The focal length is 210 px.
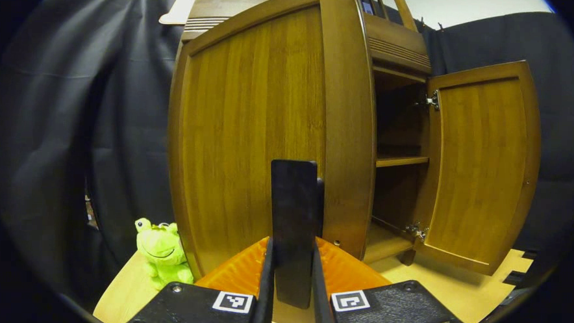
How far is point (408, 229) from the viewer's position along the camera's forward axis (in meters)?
0.51

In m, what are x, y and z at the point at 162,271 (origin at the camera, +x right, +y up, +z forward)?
(-0.300, -0.313, 0.370)

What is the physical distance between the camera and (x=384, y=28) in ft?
1.14

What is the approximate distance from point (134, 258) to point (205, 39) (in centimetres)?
71.1

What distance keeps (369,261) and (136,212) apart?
78.9cm

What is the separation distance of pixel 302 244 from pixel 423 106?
1.692 feet

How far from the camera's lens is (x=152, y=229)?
38.9 cm

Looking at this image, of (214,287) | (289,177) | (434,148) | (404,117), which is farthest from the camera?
(404,117)

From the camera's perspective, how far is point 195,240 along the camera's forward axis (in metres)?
0.28

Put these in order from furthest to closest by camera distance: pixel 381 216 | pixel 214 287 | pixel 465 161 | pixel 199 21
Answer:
1. pixel 381 216
2. pixel 465 161
3. pixel 199 21
4. pixel 214 287

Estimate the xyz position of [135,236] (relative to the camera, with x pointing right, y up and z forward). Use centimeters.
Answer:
(-56.5, -33.6, 57.6)

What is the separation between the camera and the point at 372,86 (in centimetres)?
12.6

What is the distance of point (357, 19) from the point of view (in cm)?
11.9

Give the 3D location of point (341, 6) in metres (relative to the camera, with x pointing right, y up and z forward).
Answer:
(0.046, 0.147, 0.124)

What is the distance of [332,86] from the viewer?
0.14 meters

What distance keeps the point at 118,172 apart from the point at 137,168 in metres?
0.08

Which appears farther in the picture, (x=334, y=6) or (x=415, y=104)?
(x=415, y=104)

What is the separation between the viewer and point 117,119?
0.53 metres

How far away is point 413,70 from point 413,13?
47.28 inches

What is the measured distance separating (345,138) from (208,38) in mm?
240

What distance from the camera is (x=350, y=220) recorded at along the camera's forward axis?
0.454 feet

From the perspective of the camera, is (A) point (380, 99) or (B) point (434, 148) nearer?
(B) point (434, 148)
